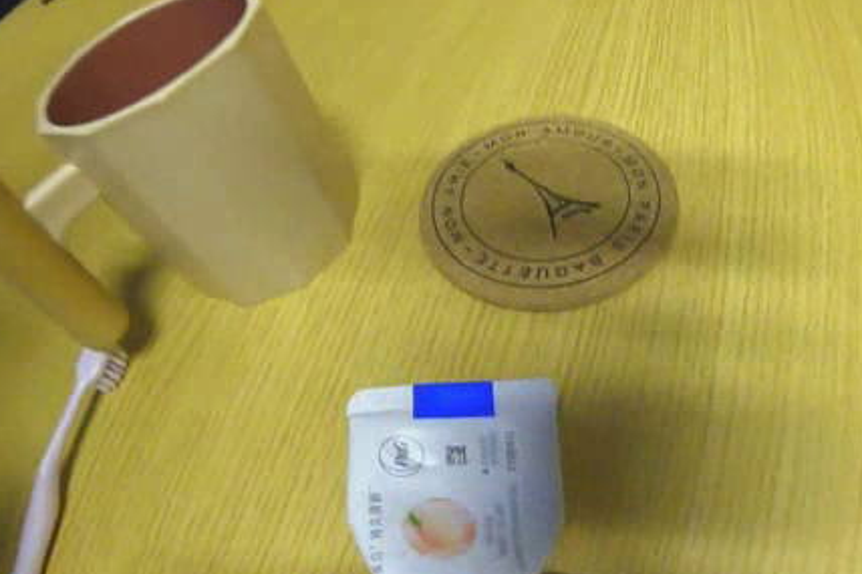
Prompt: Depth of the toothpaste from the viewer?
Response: 0.129 m

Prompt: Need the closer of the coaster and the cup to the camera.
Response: The cup

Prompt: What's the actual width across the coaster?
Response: 0.089 m

